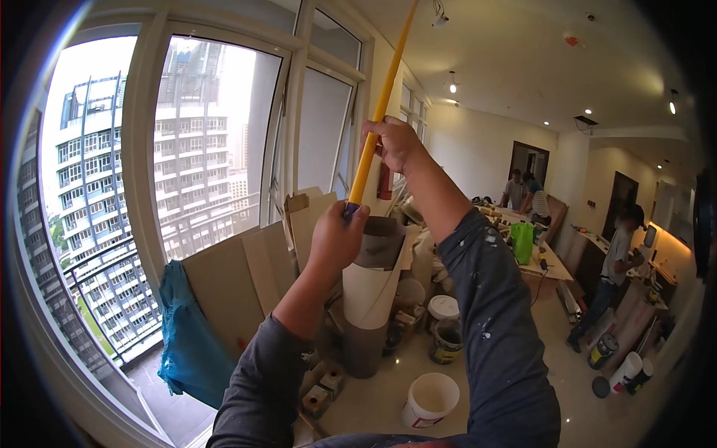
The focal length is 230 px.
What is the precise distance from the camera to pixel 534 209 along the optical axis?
111.20 inches

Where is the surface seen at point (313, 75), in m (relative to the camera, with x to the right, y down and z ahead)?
(-0.364, -1.099, 1.378)

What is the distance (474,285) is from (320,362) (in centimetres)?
139.8

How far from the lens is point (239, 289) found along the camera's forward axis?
2.917 ft

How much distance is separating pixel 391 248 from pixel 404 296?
3.500 ft

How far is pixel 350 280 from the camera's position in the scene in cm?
115.4

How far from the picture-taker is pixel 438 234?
0.329 metres

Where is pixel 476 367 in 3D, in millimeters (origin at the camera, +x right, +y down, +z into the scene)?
(134, 167, 209)

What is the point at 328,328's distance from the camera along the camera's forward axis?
1.499 metres

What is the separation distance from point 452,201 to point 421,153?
90 millimetres

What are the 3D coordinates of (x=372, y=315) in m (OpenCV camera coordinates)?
(0.048, 0.490, 1.184)

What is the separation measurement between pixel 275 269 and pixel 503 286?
1.057 m

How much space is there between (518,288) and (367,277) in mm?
892

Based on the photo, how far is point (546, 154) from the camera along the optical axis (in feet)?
12.451

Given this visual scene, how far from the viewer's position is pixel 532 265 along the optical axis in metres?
1.468

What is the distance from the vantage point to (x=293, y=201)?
1211mm

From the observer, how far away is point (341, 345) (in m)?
1.476

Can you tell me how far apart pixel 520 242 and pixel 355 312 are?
1.355 metres
